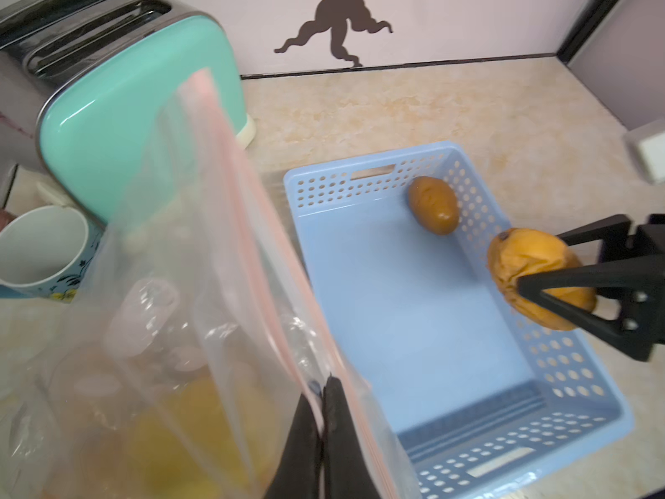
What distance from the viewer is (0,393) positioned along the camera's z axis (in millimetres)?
279

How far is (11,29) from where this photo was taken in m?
0.24

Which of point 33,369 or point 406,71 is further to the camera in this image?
point 406,71

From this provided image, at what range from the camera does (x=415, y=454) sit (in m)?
0.31

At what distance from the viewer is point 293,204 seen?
0.33 m

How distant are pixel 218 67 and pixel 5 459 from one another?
433mm

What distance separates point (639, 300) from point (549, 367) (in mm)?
181

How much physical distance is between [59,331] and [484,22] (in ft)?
3.02

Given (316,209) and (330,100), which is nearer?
(316,209)

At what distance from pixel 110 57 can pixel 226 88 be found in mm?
138

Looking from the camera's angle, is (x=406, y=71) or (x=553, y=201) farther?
(x=406, y=71)

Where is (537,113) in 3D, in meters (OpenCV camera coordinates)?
(0.414, -0.259, 0.582)

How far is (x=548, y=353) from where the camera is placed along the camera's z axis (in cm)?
33.6

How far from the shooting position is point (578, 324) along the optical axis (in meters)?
0.22

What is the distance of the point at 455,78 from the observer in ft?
1.98

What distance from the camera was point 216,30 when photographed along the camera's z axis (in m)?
0.31

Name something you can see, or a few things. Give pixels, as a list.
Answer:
- clear zipper bag (196,259)

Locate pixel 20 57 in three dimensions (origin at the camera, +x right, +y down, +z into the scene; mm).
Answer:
(-275, -158, 226)
